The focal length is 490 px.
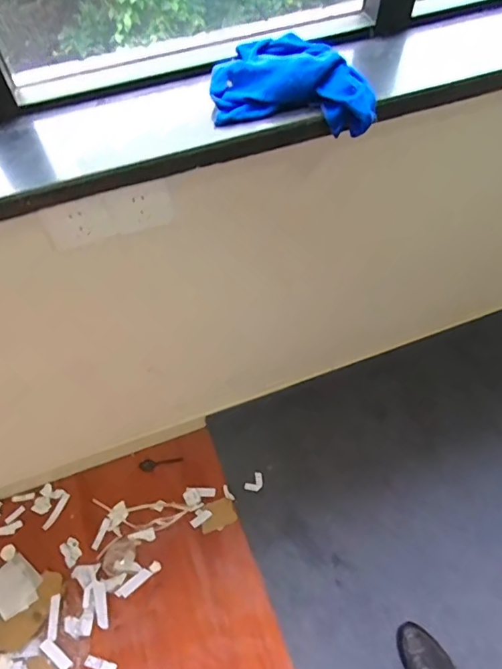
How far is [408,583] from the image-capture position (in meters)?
1.227

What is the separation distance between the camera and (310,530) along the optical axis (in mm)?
1289

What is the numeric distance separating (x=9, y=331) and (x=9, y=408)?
229 millimetres

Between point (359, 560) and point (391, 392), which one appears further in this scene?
point (391, 392)

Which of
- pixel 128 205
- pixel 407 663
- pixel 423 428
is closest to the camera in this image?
pixel 128 205

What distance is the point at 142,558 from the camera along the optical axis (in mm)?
1258

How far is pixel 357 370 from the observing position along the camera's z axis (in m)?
1.461

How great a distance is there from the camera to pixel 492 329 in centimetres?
150.8

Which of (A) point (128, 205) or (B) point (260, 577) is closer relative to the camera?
(A) point (128, 205)

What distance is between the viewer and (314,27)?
74.1 cm

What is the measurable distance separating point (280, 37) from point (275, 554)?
3.739 ft

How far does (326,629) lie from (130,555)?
521 millimetres

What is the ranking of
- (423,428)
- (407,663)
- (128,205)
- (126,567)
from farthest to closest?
(423,428) > (126,567) > (407,663) > (128,205)

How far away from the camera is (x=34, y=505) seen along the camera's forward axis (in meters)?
1.325

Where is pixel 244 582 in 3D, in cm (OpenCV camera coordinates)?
(-1.6, 62.4, 122.3)

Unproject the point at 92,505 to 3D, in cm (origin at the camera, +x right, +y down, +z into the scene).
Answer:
(-43.2, 46.5, 132.2)

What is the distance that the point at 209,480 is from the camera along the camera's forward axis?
1.345 meters

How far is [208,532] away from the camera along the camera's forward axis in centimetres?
128.1

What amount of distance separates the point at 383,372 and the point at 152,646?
0.947 m

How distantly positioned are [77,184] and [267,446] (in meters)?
0.969

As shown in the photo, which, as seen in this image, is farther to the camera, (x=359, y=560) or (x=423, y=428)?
(x=423, y=428)

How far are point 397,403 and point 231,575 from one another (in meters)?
0.670

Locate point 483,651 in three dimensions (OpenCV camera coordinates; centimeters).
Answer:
(54.1, 73.8, 112.9)
